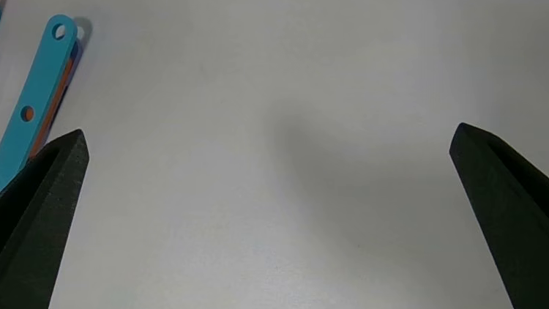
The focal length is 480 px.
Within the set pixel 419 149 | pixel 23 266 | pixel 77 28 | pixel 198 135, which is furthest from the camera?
pixel 77 28

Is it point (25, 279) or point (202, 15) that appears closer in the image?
point (25, 279)

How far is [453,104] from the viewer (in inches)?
8.69

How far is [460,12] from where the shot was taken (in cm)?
22.6

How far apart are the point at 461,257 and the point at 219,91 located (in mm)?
137

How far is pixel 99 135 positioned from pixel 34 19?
90mm

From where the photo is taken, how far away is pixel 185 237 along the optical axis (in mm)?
240

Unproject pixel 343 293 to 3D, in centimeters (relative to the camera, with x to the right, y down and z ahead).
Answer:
(3.1, 6.3, 21.9)

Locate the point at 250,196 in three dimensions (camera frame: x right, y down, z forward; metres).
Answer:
(-0.012, 0.021, 0.235)

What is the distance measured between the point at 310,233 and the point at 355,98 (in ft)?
0.220

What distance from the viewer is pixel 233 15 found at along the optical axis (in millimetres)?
251

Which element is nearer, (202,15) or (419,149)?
(419,149)

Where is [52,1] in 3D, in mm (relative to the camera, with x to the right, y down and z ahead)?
(-135, -93, 279)

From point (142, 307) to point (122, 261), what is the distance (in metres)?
0.026

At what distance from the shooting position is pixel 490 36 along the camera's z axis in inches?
8.73

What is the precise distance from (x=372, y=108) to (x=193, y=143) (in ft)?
0.297

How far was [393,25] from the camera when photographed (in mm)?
232

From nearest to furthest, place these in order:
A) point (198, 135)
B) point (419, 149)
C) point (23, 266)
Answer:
point (23, 266), point (419, 149), point (198, 135)

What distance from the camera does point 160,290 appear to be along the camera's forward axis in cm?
23.9

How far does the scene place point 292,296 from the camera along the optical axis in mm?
224

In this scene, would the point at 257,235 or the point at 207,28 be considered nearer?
the point at 257,235

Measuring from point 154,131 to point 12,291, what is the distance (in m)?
0.180

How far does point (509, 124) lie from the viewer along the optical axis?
0.215 metres
